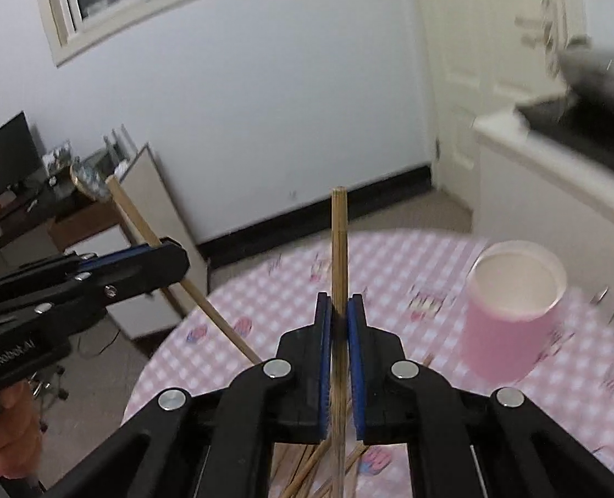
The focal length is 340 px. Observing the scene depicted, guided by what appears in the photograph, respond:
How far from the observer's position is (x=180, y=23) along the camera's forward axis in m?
1.16

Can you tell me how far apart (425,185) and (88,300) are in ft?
6.26

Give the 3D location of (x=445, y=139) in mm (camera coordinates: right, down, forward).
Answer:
(684, -541, 1527)

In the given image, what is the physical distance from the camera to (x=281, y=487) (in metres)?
0.25

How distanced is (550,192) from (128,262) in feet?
1.74

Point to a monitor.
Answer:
(11, 161)

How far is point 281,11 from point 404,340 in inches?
56.69

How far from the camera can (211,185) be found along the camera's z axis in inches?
63.62

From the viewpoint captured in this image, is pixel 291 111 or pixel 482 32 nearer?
pixel 482 32

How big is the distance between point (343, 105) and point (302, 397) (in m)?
1.62

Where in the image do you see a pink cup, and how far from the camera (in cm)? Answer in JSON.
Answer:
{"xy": [512, 318], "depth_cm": 20.3}

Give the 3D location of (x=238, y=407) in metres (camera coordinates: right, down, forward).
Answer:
(-0.016, 0.036, 0.069)

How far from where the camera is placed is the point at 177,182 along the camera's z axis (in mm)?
1565

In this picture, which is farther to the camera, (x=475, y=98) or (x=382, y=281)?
(x=475, y=98)

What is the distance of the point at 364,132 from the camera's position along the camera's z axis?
1.62 meters

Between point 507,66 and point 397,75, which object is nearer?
point 507,66

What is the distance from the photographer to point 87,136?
4.335 ft

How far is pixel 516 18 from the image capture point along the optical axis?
728 mm

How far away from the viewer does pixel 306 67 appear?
138.2 centimetres
